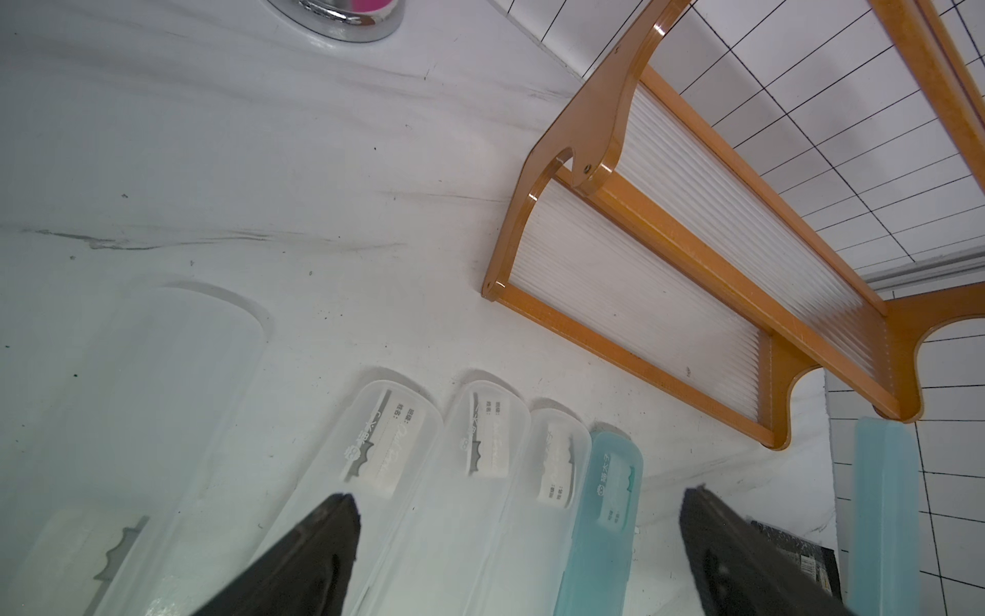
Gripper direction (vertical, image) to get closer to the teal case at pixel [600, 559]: down.
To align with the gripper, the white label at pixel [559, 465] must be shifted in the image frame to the left.
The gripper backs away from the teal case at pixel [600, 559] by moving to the left.
